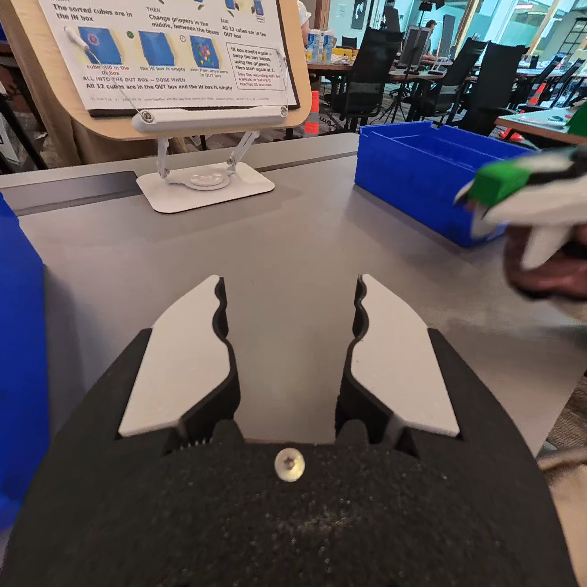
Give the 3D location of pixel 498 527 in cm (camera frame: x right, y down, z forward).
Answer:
(3.7, 4.2, 4.4)

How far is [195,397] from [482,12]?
8383 mm

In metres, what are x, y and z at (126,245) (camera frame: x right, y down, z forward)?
(-0.225, -0.064, 0.332)

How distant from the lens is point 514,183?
0.496 ft

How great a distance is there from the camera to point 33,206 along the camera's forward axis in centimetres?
38.2

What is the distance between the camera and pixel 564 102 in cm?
425.7

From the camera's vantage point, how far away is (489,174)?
153 millimetres

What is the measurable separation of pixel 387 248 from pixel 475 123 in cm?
212.0

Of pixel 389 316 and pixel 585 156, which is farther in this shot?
pixel 585 156

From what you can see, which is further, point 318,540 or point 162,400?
point 162,400

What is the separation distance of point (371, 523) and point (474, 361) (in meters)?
0.262

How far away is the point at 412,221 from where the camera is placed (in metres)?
0.431

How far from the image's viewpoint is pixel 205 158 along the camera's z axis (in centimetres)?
57.1

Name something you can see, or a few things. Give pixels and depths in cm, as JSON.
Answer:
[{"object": "green cube", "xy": [498, 187], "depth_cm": 15.0}, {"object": "white stand", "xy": [203, 181], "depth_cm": 46.4}]

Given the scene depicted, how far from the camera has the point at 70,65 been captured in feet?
0.841

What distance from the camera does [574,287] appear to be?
0.213 metres

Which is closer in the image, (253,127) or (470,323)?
(470,323)

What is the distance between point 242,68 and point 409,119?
431.7 centimetres
